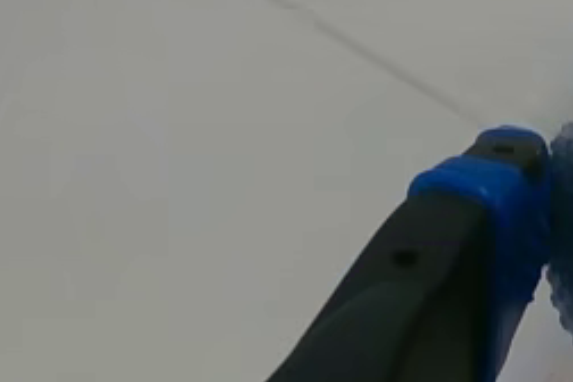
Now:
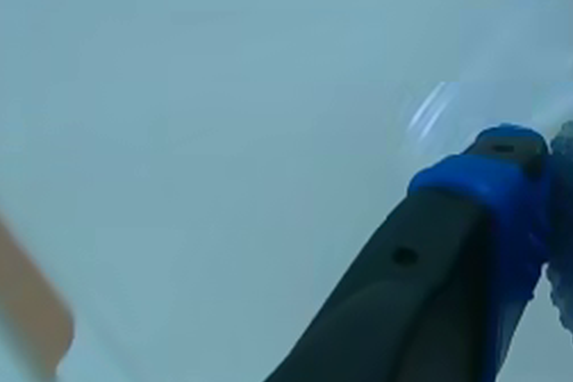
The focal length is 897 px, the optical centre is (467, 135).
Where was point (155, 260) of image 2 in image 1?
out of view
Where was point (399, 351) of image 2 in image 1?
on the gripper
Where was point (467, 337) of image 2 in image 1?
on the gripper
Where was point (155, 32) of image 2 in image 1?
out of view
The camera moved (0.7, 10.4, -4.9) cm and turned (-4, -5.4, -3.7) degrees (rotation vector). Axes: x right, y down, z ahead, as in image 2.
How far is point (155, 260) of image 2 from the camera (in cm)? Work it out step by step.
In image 1: out of view, so can't triangulate
Depth ≈ 32.6 cm
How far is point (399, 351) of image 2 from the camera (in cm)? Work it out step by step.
In image 1: it moves with the camera, so can't triangulate
Depth ≈ 7.9 cm
